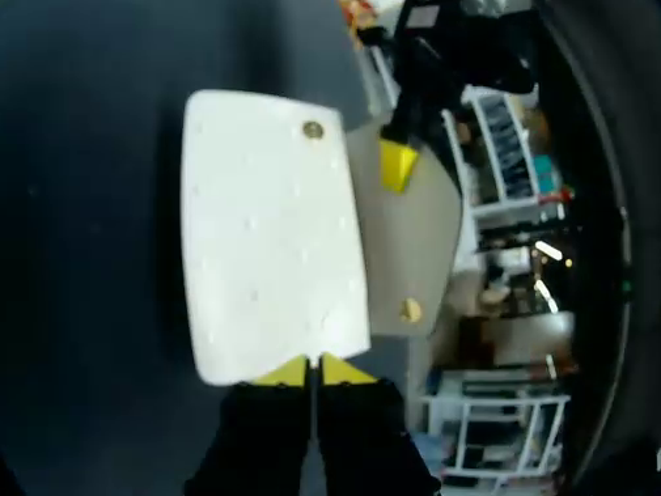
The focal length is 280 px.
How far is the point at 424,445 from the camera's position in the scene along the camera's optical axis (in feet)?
7.865

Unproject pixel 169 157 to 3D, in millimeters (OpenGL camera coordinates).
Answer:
(-131, 75, -192)

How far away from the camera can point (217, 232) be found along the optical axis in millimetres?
160

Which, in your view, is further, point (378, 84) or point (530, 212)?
point (378, 84)

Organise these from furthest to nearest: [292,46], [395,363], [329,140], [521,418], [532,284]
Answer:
[532,284]
[521,418]
[395,363]
[292,46]
[329,140]

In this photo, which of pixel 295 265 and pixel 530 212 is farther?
pixel 530 212

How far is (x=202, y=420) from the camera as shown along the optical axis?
0.590 ft

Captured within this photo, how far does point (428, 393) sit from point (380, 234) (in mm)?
3697

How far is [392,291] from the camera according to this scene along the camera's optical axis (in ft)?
0.714

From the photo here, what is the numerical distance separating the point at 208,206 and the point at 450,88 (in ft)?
0.642

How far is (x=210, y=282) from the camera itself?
6.03 inches

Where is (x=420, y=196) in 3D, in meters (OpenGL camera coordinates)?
(0.069, 0.039, -0.201)

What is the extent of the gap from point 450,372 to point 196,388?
358.2 centimetres

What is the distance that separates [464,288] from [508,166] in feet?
7.891

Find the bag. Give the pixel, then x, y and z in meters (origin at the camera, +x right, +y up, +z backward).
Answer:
(267, 238), at (-0.040, 0.006, -0.176)

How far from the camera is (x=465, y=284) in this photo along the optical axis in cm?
409.4

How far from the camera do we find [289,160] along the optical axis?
0.634ft

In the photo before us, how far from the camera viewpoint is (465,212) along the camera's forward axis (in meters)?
1.647
